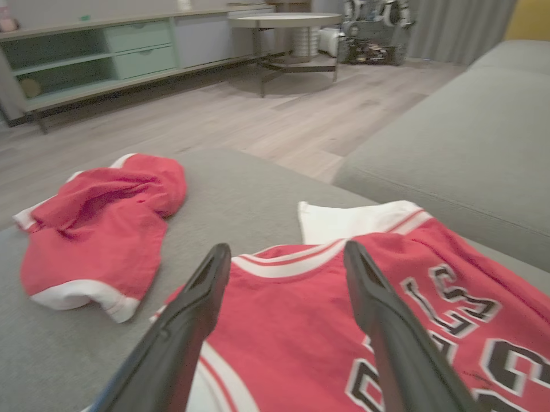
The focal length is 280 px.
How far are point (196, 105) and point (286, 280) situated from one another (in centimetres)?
197.4

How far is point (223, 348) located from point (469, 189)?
17.32 inches

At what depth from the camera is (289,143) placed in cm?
142.7

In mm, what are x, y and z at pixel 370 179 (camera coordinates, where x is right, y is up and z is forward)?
(174, 47, 515)

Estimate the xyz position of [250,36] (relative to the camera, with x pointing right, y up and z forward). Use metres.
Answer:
(-0.202, 1.415, 2.472)

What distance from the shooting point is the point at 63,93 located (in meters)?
1.763

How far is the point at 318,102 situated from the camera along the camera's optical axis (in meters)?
1.954

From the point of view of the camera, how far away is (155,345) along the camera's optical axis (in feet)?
0.210

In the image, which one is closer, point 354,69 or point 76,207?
point 76,207

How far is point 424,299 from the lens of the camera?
0.221m

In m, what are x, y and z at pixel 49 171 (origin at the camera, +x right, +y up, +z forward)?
(-1.045, 0.158, 1.328)

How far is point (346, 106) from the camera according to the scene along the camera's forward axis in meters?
1.860

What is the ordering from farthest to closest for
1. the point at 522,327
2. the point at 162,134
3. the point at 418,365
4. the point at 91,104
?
1. the point at 91,104
2. the point at 162,134
3. the point at 522,327
4. the point at 418,365

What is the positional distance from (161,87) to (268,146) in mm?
1503

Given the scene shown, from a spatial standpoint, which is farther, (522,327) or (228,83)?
(228,83)

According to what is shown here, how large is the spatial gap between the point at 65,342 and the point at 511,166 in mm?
641

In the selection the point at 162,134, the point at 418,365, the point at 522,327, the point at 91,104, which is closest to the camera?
the point at 418,365

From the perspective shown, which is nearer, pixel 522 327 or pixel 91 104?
pixel 522 327

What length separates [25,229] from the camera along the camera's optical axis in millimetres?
354

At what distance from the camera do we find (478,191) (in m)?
0.431

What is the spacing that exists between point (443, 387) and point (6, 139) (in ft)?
7.717

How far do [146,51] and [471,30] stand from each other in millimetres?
2955

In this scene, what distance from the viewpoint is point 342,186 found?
55.4 centimetres
